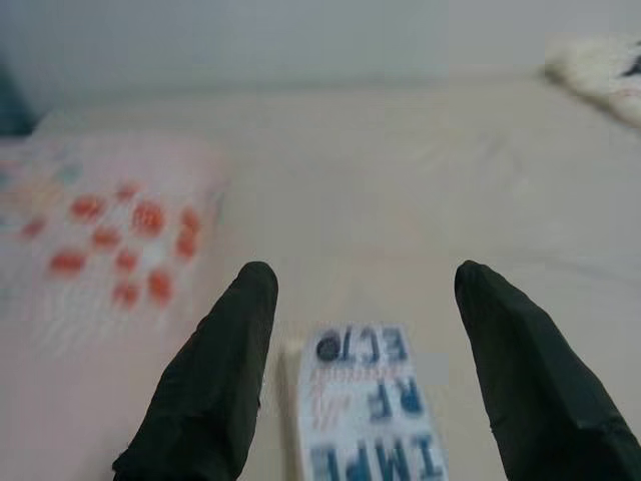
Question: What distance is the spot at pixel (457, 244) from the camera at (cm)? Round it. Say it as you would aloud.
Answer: Sixty centimetres.

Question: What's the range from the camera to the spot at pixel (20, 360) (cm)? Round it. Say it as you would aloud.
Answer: Thirty centimetres.

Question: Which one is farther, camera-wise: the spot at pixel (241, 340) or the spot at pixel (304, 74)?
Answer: The spot at pixel (304, 74).

